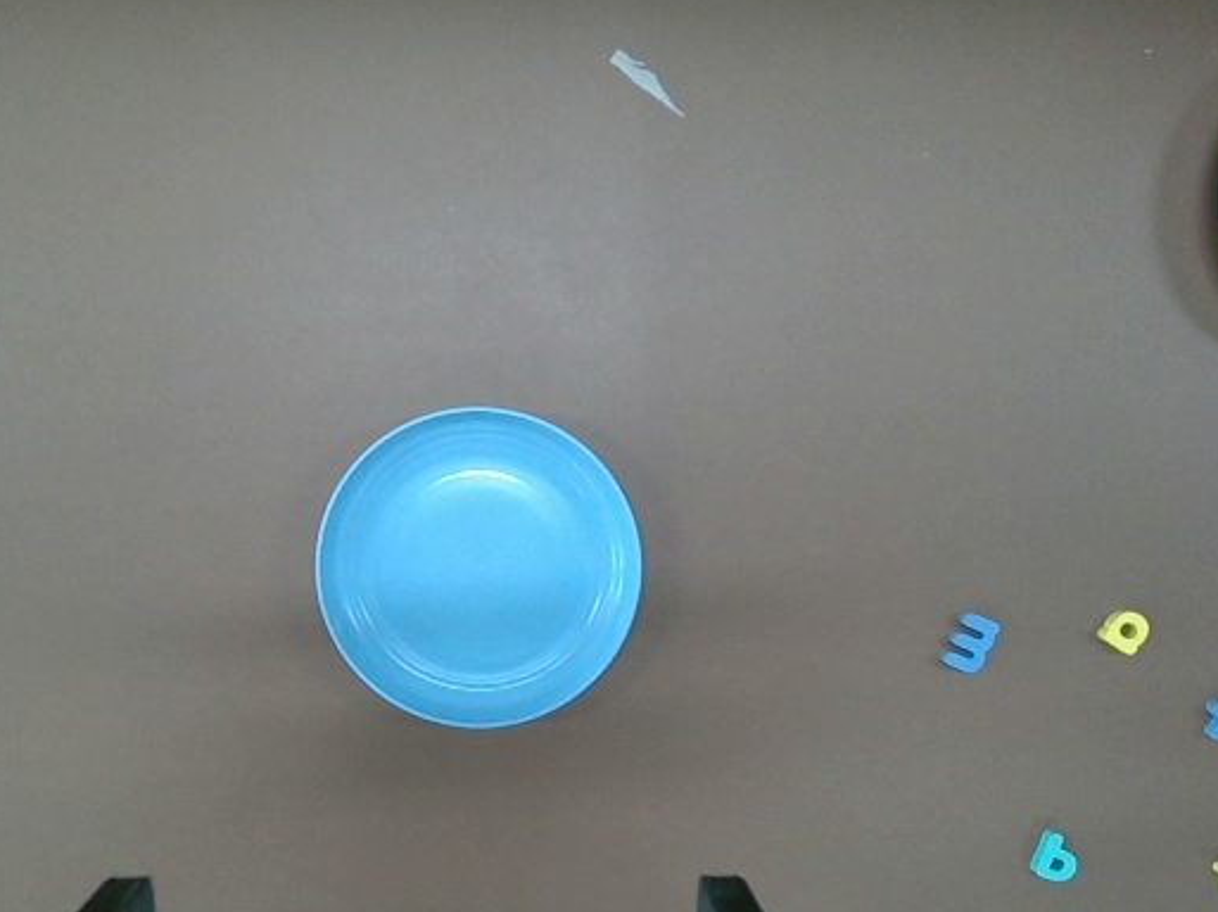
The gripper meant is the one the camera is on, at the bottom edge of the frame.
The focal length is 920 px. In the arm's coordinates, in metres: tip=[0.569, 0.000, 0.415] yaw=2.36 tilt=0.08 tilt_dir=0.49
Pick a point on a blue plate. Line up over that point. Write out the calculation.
Blue plate: at (476, 571)
Going straight down, the gripper lands at: (487, 536)
Gap right in the image ≈ -0.007 m
Gap up in the image ≈ -0.021 m
Image right, in the arm's axes = (cos(yaw), sin(yaw)) = (cos(2.36), sin(2.36)) = (-0.710, 0.704)
Image up, in the arm's axes = (-sin(yaw), cos(yaw)) = (-0.704, -0.710)
Move = gap right · image right + gap up · image up = -0.007 · (-0.710, 0.704) + (-0.021) · (-0.704, -0.710) = (0.020, 0.010) m
New position = tip + move = (0.569, 0.000) + (0.020, 0.010) = (0.589, 0.010) m
Distance to move = √(0.020² + 0.010²) = 0.022 m
Lined up before the move (within 0.02 m)? 0.022 ≥ 0.02, so no
